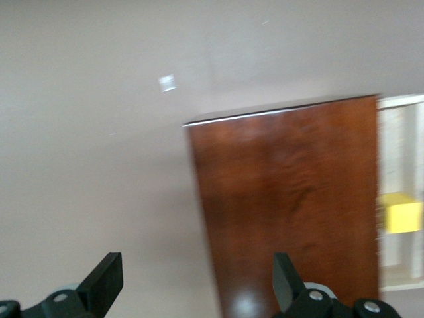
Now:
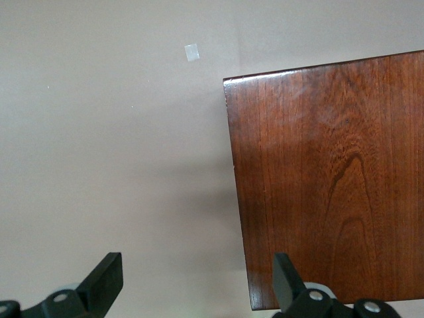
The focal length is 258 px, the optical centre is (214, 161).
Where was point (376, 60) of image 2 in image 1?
[324, 105]
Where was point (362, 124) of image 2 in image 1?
[314, 162]
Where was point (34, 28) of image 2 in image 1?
[15, 62]
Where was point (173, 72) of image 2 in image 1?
[150, 101]
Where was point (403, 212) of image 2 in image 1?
[356, 239]
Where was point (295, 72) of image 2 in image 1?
[249, 116]
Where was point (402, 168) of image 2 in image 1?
[352, 200]
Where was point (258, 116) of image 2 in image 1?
[219, 156]
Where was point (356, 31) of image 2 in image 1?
[320, 62]
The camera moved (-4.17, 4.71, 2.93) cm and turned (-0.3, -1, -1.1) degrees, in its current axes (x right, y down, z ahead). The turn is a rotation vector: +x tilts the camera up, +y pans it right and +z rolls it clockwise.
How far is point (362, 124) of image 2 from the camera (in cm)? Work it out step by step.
Same point in image 1: (314, 162)
Lens distortion: small
With the camera's turn undone = (314, 162) rotated by (0.3, 1, 1.1) degrees = (319, 163)
Parallax in x = 319 - 362 = -43 px
Pixels from centre = 319 - 214 = 105 px
Depth = (focal length × move right - pixels from centre × move ahead) / parallax = (258 × (-4.17) - 105 × 2.93) / (-43) = (-1075.86 - 307.65) / (-43) = -1383.51 / (-43) = 32.2 cm
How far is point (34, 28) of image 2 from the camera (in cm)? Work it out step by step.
Same point in image 1: (15, 62)
Lens distortion: small
With the camera's turn undone = (15, 62) rotated by (0.3, 1, 1.1) degrees = (24, 58)
Parallax in y = 58 - 28 = 30 px
Pixels from centre = 58 - 161 = -103 px
Depth = (focal length × move down - pixels from centre × move ahead) / parallax = (258 × 4.71 - (-103) × 2.93) / 30 = (1215.18 - (-301.79)) / 30 = 1516.97 / 30 = 50.6 cm
